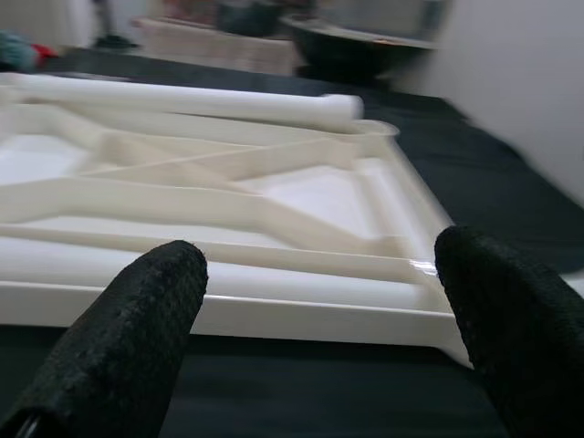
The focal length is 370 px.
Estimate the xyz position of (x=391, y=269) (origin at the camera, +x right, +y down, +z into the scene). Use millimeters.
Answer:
(67, 33, 258)

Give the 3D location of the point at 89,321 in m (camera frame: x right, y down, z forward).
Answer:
(-0.035, 0.017, 0.063)

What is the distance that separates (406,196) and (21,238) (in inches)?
13.06

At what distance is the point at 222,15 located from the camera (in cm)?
106.8

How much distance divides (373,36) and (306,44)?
0.16 m

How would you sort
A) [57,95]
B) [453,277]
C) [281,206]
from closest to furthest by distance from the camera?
[453,277] < [281,206] < [57,95]

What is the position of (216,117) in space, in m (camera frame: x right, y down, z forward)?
(-0.095, -0.126, 0.446)

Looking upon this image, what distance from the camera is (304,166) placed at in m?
0.43

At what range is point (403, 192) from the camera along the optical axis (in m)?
0.40

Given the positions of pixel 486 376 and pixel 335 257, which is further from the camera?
pixel 335 257

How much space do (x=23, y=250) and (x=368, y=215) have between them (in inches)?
11.00

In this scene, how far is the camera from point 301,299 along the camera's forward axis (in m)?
0.22

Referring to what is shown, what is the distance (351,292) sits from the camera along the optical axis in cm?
23.4

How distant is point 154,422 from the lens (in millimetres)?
68

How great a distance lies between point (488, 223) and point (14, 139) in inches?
19.85

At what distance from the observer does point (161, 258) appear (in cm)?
8.4

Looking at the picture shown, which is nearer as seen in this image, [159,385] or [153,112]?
[159,385]

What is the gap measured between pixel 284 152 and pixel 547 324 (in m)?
0.37

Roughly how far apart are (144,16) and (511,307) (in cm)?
126.0

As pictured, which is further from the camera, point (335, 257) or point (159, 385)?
point (335, 257)

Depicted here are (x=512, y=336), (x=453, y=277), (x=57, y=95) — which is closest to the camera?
(x=512, y=336)

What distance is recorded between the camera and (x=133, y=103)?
1.382ft

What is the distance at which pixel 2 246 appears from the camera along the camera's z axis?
0.677ft
